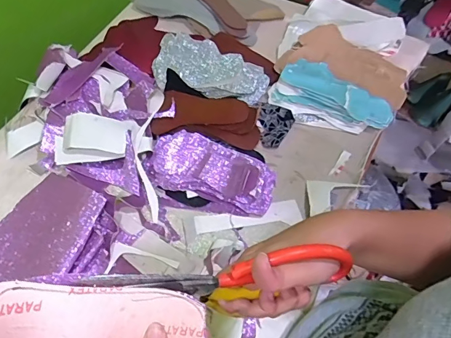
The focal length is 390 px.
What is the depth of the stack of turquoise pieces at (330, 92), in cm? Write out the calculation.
Opposite edges: (285, 66), (387, 127)
True span ≈ 21.4 cm
Apparent span = √((387 - 285)² + (127 - 66)²) = 119 px
Depth = focal length · true span / apparent span = 390 · 21.4 / 119 = 70.1 cm
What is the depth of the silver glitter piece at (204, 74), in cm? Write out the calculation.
Opposite edges: (155, 57), (269, 80)
True span ≈ 22.2 cm
Apparent span = √((269 - 155)² + (80 - 57)²) = 116 px
Depth = focal length · true span / apparent span = 390 · 22.2 / 116 = 74.6 cm
